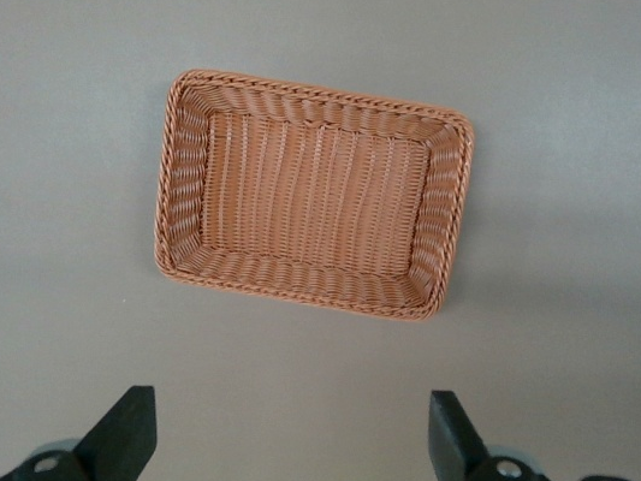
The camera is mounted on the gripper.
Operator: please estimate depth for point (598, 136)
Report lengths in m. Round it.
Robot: About 0.56 m.
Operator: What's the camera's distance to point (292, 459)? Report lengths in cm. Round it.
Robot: Estimated at 64 cm.
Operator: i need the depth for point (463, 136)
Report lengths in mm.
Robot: About 508 mm.
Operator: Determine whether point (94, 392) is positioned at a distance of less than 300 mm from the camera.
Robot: no
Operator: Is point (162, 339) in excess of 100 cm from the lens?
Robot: no
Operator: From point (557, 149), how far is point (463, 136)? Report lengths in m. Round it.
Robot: About 0.14 m apart.
